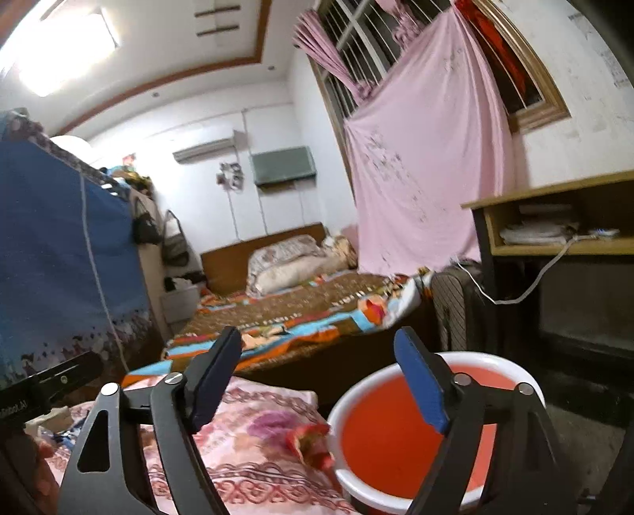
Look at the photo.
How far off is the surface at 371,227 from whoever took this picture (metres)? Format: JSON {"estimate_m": 1.81}
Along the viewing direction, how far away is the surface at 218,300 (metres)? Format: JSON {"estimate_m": 2.20}
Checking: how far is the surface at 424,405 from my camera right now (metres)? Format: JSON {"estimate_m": 0.07}
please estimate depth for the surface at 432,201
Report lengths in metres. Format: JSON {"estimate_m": 1.15}
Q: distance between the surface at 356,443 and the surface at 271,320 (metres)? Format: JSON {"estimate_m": 0.99}
